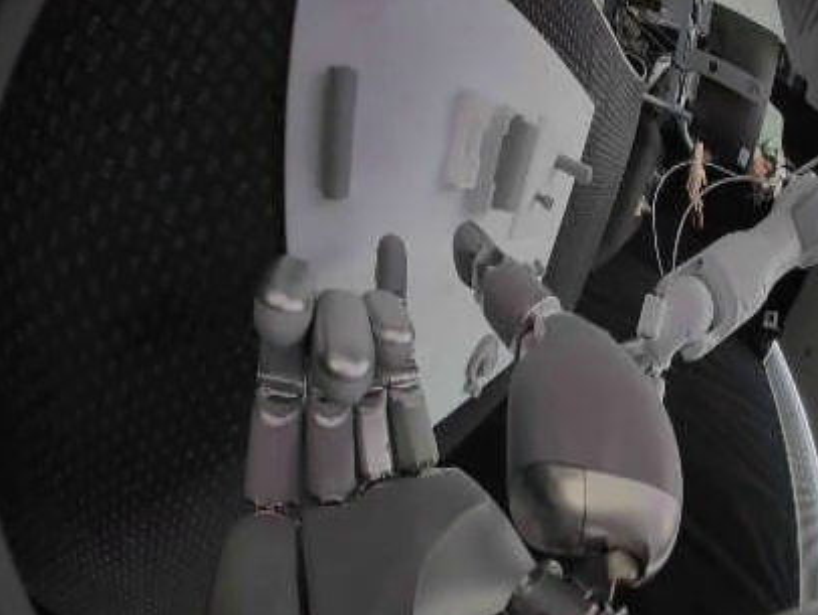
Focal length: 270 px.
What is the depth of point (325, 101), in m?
0.11
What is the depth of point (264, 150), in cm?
10.0
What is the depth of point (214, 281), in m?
0.10
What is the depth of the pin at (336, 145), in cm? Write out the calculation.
Physical size ≈ 5.0 cm
Endpoints: (333, 199), (341, 66)
Apparent size = √((341 − 333)² + (199 − 66)²) = 133 px
Depth = focal length × physical size / apparent size = 270 × 5.0 / 133 = 10.2 cm
